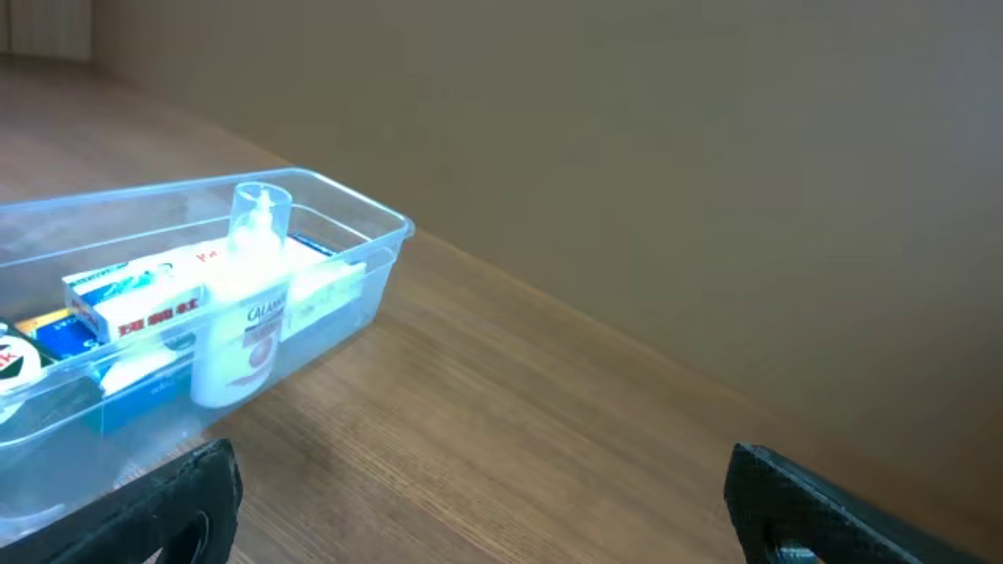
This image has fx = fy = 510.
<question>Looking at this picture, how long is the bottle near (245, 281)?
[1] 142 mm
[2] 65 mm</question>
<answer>[1]</answer>
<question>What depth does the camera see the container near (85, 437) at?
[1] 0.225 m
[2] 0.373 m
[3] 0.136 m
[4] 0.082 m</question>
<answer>[1]</answer>
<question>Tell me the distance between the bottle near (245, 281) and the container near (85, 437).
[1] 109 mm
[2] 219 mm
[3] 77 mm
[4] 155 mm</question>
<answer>[1]</answer>
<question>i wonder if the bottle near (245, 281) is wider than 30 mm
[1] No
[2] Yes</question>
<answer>[2]</answer>
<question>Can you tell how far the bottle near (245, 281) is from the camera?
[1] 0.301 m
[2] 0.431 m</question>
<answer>[1]</answer>
